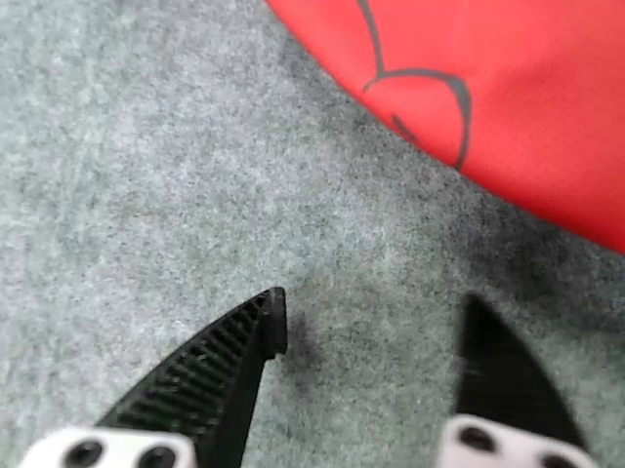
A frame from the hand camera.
pixel [216, 34] camera distance: 14.0 centimetres.
estimated depth of pixel [224, 395]: 8.8 centimetres.
less depth (pixel [298, 442] vs pixel [560, 92]): Pixel [560, 92].
lens-to-pixel [514, 279] distance: 13.1 centimetres.
pixel [459, 290] rearward offset from pixel [503, 344]: 3.1 centimetres.
